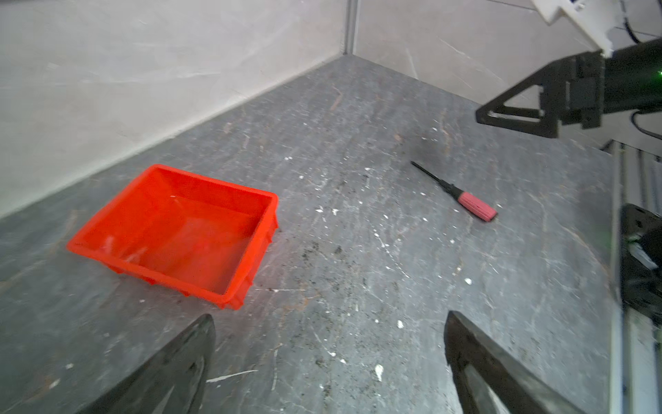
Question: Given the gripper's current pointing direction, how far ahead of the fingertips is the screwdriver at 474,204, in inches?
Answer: 10.7

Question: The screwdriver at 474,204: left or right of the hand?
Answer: right

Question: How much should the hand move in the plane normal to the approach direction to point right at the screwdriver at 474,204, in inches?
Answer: 9.4 to the right, 3.5 down

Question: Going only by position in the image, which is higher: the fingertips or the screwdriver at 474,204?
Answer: the screwdriver at 474,204

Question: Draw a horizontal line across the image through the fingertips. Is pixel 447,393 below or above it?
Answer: below

